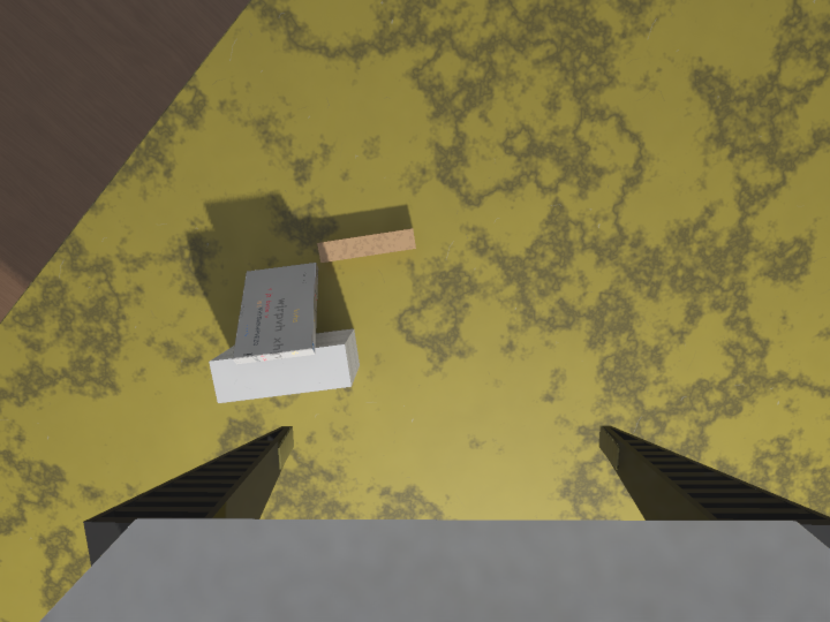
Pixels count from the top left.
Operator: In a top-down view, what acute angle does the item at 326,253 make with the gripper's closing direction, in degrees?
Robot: ~8°.
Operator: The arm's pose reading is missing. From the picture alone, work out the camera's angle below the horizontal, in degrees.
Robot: ~80°.
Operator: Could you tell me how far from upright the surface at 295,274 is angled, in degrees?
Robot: ~44°.
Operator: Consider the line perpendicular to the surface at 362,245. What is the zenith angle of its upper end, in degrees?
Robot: ~0°.
